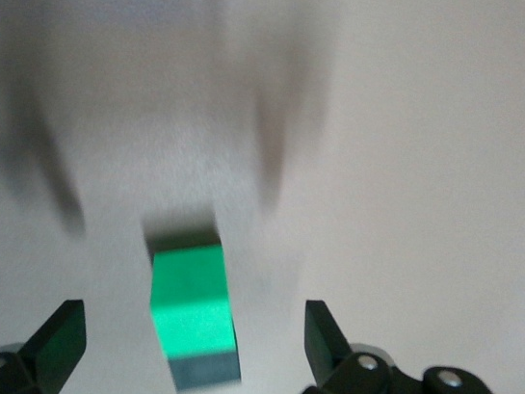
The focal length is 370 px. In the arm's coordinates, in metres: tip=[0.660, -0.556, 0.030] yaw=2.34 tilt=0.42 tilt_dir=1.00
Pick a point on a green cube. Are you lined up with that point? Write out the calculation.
Green cube: at (183, 235)
Going straight down, the gripper lands at: (195, 318)
Offset right in the image ≈ -0.003 m
Offset up in the image ≈ 0.018 m
Image right, in the arm's axes = (cos(yaw), sin(yaw)) = (cos(2.34), sin(2.34)) = (-0.696, 0.718)
Image up, in the arm's axes = (-sin(yaw), cos(yaw)) = (-0.718, -0.696)
Move = offset right × image right + offset up × image up = -0.003 × (-0.696, 0.718) + 0.018 × (-0.718, -0.696) = (-0.011, -0.015) m
Goal = tip + move = (0.660, -0.556) + (-0.011, -0.015) = (0.649, -0.571) m
Distance to move = √((-0.011)² + (-0.015)²) = 0.019 m
Lined up (within 0.02 m)? 0.019 < 0.02, so yes
